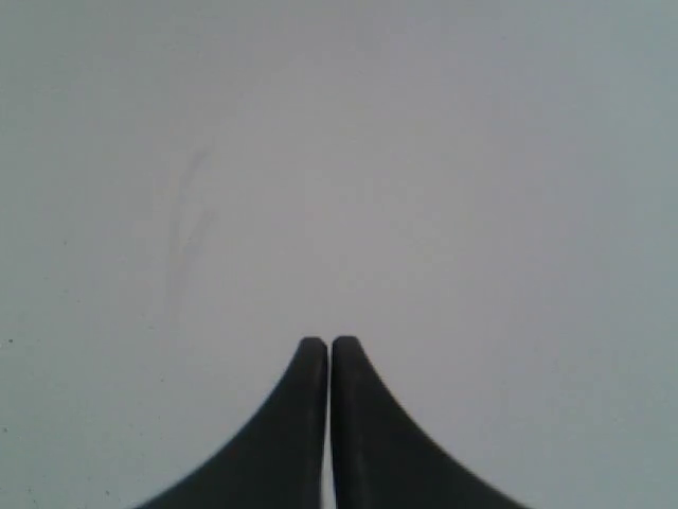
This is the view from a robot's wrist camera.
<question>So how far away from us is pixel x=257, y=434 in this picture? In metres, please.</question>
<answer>About 0.076 m.</answer>
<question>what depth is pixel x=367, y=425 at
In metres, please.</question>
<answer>Looks like 0.079 m.</answer>
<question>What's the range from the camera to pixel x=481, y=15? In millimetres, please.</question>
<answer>Somewhere near 367 mm.</answer>
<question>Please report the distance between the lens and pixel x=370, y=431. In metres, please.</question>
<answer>About 0.078 m.</answer>
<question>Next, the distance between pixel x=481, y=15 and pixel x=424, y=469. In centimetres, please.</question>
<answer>Estimated: 36.1 cm.</answer>
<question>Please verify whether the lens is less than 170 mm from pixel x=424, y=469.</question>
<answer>Yes</answer>
